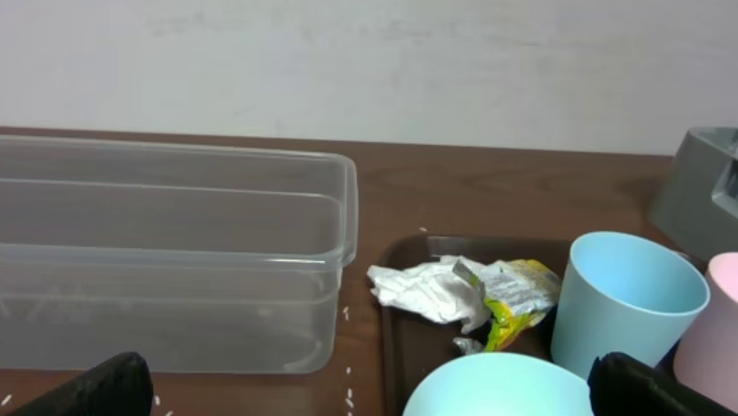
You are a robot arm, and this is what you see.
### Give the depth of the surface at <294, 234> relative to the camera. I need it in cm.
About 37.0 cm

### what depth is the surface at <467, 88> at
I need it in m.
About 0.593 m

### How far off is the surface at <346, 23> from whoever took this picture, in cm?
About 54.7 cm

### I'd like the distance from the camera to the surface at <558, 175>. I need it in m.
About 0.576 m

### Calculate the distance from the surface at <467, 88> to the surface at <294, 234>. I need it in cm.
About 33.8 cm

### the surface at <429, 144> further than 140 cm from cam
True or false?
False

